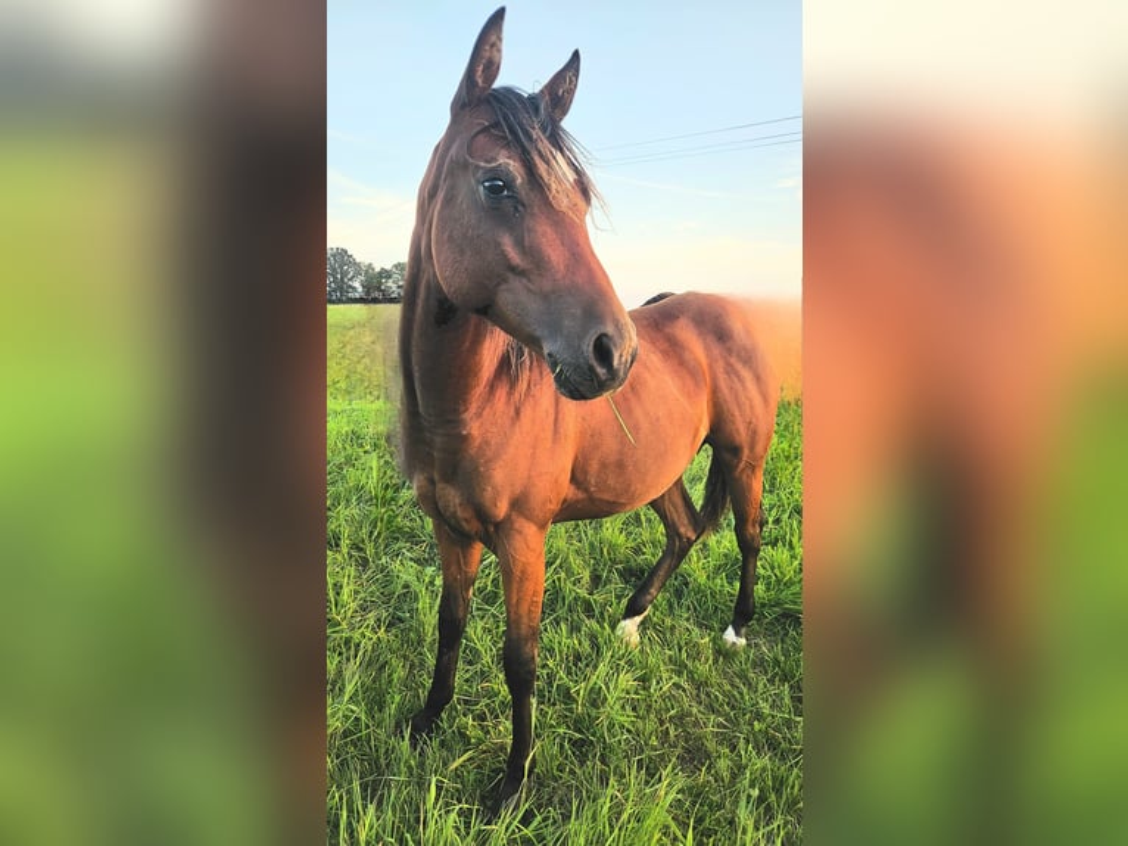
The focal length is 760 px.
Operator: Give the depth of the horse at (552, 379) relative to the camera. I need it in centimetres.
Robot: Somewhere near 175 centimetres.
